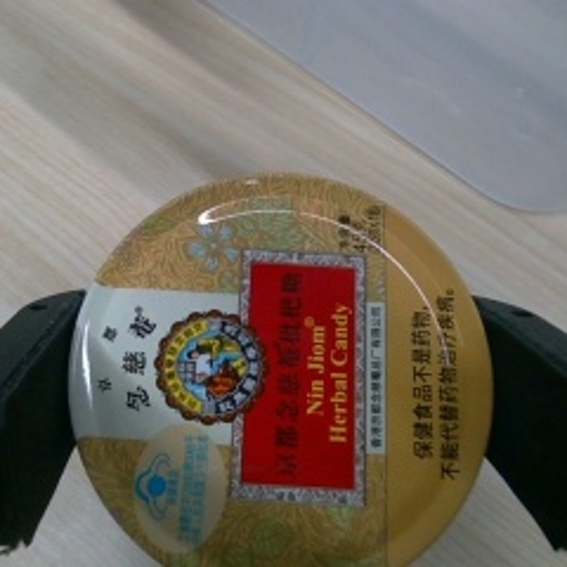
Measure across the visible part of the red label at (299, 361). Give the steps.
Actual size ~ 3.3 cm
Edges: (298, 484), (301, 265)
Size in pixels = sqrt((301 - 298)**2 + (484 - 265)**2) = 219 px
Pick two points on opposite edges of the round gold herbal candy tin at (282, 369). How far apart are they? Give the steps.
Actual size ~ 6.4 cm
Edges: (72, 369), (490, 369)
Size in pixels = 490 - 72 = 418 px
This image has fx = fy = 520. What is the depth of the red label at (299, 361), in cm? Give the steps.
Depth = focal length * actual size / size in pixels = 520 * 3.3 / 219 = 7.8 cm
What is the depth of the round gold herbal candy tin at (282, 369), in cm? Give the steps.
Depth = focal length * actual size / size in pixels = 520 * 6.4 / 418 = 8.0 cm
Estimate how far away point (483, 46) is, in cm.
16.1
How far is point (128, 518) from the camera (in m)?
0.08
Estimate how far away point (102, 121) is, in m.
0.15
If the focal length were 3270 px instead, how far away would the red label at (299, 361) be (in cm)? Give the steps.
Depth = focal length * actual size / size in pixels = 3270 * 3.3 / 219 = 49.3 cm
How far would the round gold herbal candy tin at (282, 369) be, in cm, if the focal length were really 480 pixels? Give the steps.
Depth = focal length * actual size / size in pixels = 480 * 6.4 / 418 = 7.3 cm
